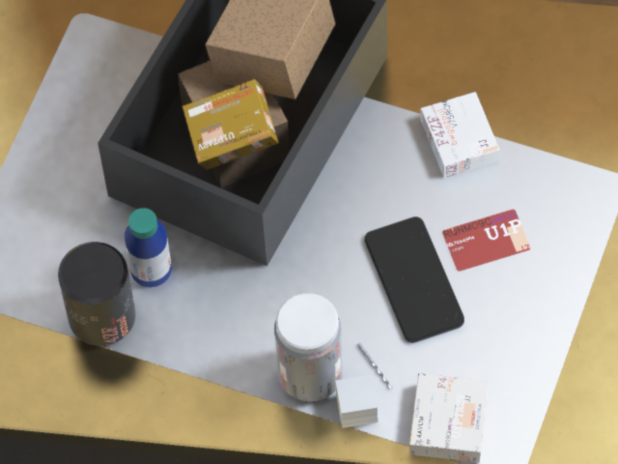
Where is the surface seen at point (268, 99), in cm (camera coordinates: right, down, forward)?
(-4.4, -14.6, 312.0)

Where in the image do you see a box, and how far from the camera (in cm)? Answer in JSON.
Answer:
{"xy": [230, 125], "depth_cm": 306.4}

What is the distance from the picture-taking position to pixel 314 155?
312.0 cm

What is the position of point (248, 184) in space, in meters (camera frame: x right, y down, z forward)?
(-0.067, -0.053, 3.170)

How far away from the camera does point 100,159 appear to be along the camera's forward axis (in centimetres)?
319.4

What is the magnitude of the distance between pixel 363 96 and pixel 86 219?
34.4 centimetres

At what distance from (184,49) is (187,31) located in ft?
0.085

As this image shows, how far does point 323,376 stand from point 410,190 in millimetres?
278

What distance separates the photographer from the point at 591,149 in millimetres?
3182

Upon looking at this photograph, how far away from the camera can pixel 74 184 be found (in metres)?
3.180

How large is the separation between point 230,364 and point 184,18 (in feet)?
1.276

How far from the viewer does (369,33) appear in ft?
10.264

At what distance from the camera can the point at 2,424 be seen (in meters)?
3.046

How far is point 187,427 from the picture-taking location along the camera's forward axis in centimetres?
303.8

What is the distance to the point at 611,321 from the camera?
3082 millimetres
